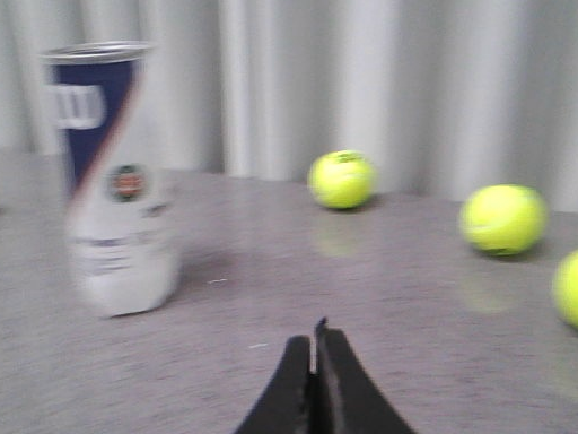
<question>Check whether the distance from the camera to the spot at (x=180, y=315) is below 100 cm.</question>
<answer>yes</answer>
